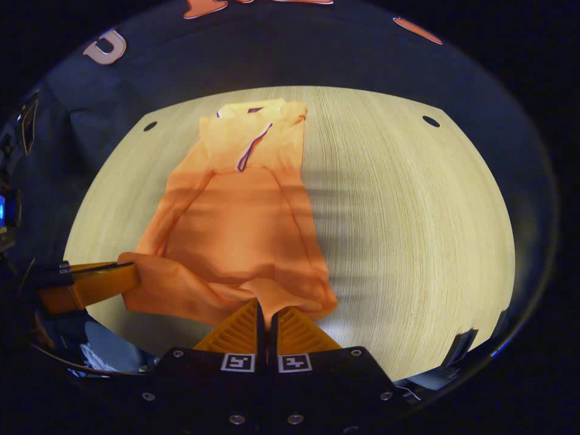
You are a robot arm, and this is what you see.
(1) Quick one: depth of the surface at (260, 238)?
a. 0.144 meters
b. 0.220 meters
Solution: b
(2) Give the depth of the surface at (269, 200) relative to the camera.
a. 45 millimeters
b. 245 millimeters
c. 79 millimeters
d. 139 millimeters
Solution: b
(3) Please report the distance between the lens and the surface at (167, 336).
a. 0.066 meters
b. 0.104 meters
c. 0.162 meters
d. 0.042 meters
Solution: c
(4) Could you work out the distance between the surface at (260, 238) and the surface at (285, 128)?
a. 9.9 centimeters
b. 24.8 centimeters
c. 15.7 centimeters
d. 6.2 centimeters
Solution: b
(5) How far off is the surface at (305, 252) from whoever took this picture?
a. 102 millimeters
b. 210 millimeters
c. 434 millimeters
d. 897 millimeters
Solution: b
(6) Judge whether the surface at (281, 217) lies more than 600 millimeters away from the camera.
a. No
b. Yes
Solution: a
